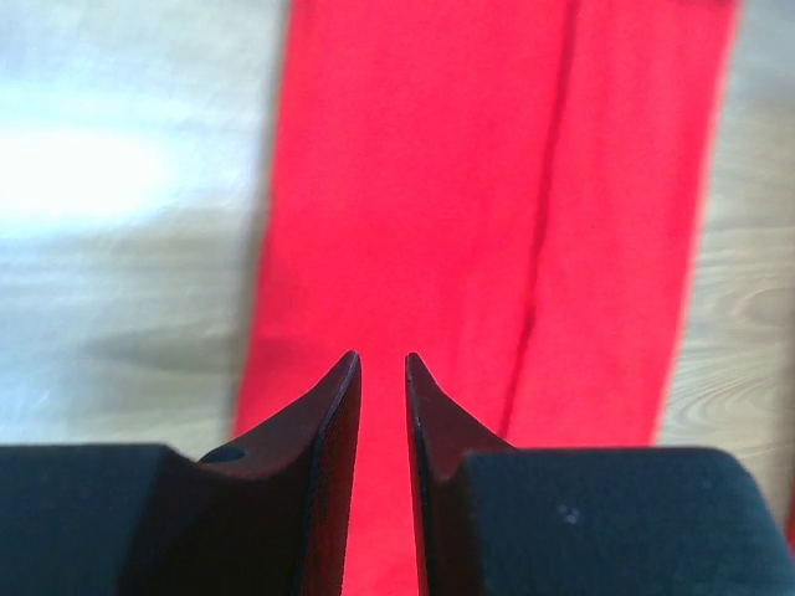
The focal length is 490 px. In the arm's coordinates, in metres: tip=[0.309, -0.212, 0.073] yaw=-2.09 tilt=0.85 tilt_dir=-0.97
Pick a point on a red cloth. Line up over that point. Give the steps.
Red cloth: at (490, 162)
Where the gripper would land: (323, 332)
Error right in the image: about 0.079 m
Error up in the image: about 0.073 m
Image right, in the arm's axes = (cos(yaw), sin(yaw)) = (cos(-2.09), sin(-2.09)) = (-0.496, -0.868)
Image up, in the arm's axes = (-sin(yaw), cos(yaw)) = (0.868, -0.496)
Move = error right * image right + error up * image up = 0.079 * (-0.496, -0.868) + 0.073 * (0.868, -0.496) = (0.024, -0.105) m
New position = tip + move = (0.309, -0.212) + (0.024, -0.105) = (0.333, -0.317) m
Distance to move = sqrt(0.024^2 + (-0.105)^2) = 0.108 m
Lined up already (within 0.02 m)? 0.108 >= 0.02, so no
